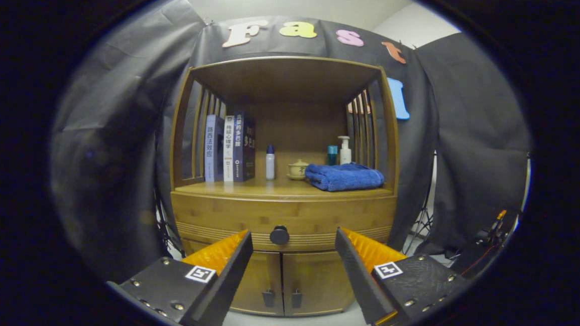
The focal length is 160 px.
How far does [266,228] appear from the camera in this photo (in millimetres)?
310

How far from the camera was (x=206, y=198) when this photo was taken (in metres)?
0.308

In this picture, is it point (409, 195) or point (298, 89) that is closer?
point (298, 89)

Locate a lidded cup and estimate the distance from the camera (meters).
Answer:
(299,169), 0.561 meters

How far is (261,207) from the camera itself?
30.9 centimetres

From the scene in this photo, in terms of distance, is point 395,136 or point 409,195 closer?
point 395,136

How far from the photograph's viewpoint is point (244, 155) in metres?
0.537

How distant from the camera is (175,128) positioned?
32.5 centimetres

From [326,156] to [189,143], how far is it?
62.0 centimetres

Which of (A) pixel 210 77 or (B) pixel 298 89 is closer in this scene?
(A) pixel 210 77

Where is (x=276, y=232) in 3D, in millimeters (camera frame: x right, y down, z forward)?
(-24, 144, 274)

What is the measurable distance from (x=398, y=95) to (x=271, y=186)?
35.68 inches

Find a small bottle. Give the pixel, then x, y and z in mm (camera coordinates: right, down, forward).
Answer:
(269, 162), at (-71, -3, 579)

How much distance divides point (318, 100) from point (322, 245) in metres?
0.613

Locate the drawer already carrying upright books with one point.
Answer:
(237, 213)

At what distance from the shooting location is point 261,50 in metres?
0.691

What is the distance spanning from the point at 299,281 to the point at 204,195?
34.4 cm

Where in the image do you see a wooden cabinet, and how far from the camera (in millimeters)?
[284,264], 314 millimeters

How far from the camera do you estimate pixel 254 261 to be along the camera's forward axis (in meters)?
0.313

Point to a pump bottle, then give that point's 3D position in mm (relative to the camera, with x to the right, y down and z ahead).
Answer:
(345, 149), at (207, -59, 593)

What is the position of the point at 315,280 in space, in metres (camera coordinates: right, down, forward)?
(0.063, 0.349, 0.319)

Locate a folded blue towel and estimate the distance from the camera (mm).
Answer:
(345, 177), 354 mm

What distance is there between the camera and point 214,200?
0.308 meters
